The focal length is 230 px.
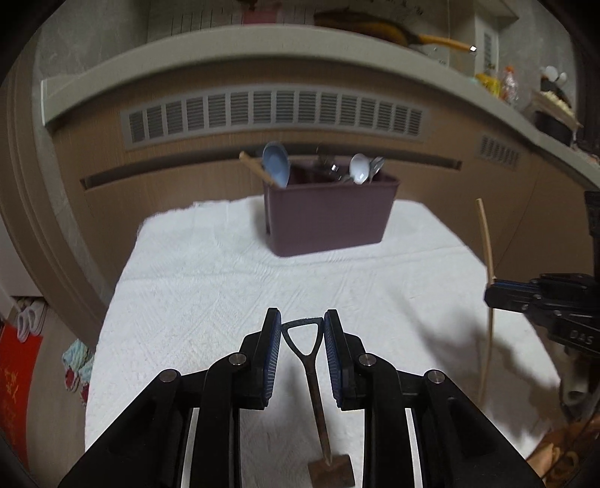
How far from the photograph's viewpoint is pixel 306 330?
21.6 cm

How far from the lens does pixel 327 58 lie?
0.269 metres

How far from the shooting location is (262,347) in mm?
83

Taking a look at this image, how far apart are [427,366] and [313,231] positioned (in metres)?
0.211

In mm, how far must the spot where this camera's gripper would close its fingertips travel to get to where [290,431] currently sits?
102

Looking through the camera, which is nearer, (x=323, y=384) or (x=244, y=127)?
(x=323, y=384)

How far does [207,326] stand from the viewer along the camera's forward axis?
20.9cm

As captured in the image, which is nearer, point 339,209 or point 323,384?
point 323,384

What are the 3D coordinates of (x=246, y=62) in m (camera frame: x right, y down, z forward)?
(-0.084, -0.296, 0.261)

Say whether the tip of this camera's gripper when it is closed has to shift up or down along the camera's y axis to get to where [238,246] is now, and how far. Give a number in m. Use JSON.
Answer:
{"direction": "up", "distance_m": 0.044}

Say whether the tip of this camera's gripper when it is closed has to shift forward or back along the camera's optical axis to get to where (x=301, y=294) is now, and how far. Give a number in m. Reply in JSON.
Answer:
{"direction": "forward", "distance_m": 0.121}

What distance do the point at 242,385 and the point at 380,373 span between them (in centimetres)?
4.7

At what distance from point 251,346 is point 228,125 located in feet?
1.169

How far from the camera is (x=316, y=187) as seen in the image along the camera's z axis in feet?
0.848

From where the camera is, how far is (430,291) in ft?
0.849

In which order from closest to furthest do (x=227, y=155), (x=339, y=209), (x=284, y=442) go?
1. (x=284, y=442)
2. (x=339, y=209)
3. (x=227, y=155)

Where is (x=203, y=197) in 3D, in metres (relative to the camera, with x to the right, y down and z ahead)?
(-0.181, -0.103, 0.393)

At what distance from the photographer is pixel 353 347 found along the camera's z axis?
84 mm

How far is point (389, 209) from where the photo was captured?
12.19 inches

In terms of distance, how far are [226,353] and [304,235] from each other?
0.174 metres

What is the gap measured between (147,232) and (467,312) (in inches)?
19.32

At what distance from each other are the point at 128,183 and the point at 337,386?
0.463 metres

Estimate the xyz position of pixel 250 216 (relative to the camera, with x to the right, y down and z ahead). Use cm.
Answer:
(-8.3, -6.1, 36.8)

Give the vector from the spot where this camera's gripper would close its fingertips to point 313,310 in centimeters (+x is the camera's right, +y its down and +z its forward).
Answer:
(1.4, 2.5, 10.4)

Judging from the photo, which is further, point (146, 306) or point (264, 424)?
point (146, 306)

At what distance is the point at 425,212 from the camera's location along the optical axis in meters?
0.429

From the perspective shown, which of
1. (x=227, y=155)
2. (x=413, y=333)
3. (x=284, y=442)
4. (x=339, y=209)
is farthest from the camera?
(x=227, y=155)
